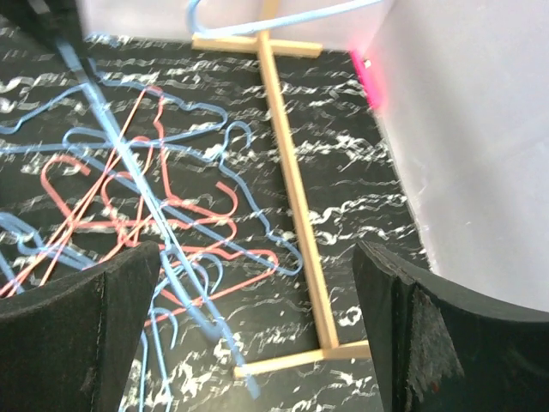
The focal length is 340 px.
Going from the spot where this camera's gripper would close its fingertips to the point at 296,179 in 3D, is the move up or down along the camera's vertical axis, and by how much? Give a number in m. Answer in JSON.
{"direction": "up", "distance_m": 0.064}

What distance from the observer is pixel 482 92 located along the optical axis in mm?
513

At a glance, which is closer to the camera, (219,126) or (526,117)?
(526,117)

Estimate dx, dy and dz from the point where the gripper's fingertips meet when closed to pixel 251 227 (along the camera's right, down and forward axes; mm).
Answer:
(-29, 13, 390)

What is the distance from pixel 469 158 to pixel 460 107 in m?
0.087

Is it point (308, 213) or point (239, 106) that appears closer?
point (308, 213)

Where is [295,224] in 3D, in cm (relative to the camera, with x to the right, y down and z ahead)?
(3.3, 2.5, 55.4)

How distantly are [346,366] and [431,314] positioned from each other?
461 millimetres

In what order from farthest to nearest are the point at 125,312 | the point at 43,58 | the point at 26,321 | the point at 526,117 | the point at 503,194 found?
the point at 43,58, the point at 503,194, the point at 526,117, the point at 125,312, the point at 26,321

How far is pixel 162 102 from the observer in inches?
23.27

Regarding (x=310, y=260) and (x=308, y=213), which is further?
(x=308, y=213)

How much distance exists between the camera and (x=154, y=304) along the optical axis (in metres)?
0.459

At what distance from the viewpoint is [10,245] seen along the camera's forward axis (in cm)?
44.2

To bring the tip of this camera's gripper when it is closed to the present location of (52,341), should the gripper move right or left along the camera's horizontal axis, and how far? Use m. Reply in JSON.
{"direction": "left", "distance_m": 0.041}

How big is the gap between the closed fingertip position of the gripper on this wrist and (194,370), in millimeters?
361

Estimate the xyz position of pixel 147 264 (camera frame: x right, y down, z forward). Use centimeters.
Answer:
(-5.0, 2.2, 13.2)

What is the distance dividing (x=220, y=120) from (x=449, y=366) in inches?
23.02

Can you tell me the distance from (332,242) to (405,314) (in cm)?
47.4

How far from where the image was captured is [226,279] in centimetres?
49.7

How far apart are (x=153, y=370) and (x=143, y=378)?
15 mm

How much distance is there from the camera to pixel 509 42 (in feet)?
1.554

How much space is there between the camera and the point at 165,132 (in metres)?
0.569

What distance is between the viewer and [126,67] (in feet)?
1.974

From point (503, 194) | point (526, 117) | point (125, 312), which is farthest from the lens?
point (503, 194)

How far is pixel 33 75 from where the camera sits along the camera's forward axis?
549mm

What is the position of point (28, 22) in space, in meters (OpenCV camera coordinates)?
(-0.180, -0.136, 0.244)
